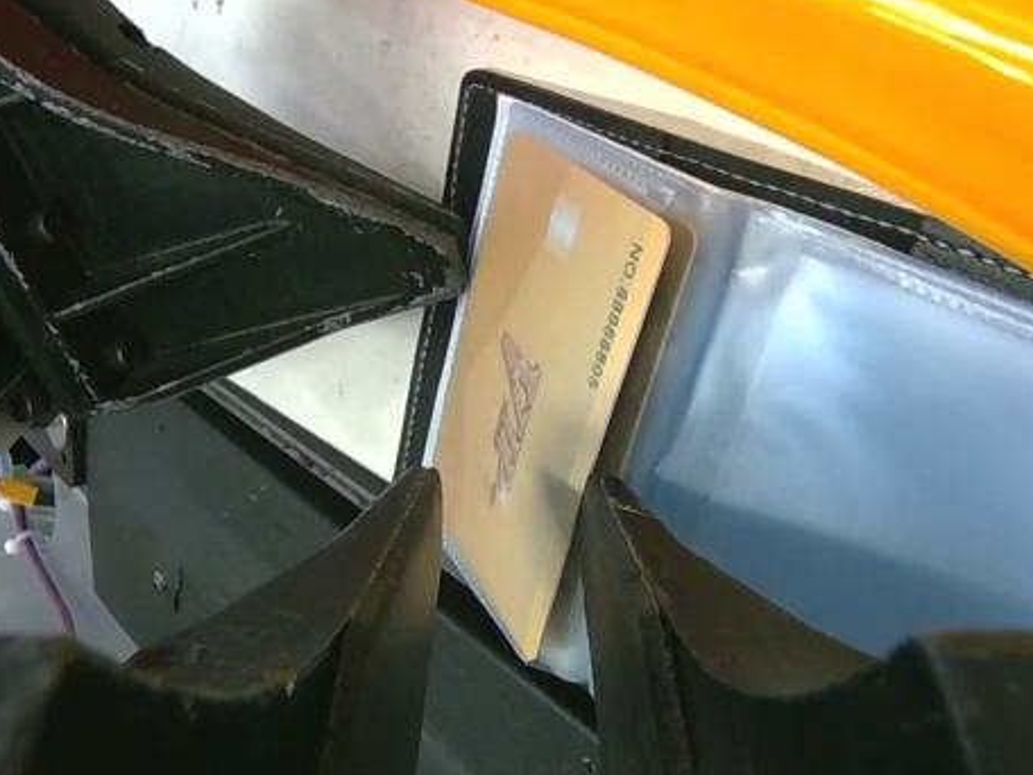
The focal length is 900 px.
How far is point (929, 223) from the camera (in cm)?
11.8
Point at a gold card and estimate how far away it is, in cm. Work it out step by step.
Position in the image: (556, 356)
Endpoints: (498, 626), (583, 169)
Apparent span = √((583 - 498)² + (626 - 169)²) = 465 px
True span ≈ 8.7 cm
Depth = focal length × true span / apparent span = 900 × 8.7 / 465 = 16.8 cm
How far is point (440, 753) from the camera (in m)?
0.238
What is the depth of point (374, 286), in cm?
18.1
